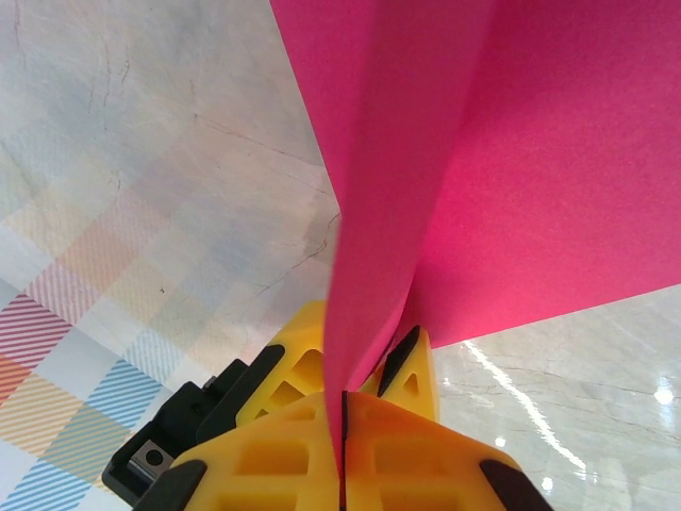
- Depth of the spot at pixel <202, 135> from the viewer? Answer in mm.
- 132 millimetres
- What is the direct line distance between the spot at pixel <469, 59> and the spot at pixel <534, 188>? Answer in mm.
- 33 millimetres
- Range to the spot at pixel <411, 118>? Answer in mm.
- 89 millimetres
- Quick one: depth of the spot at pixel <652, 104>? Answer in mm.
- 71 millimetres
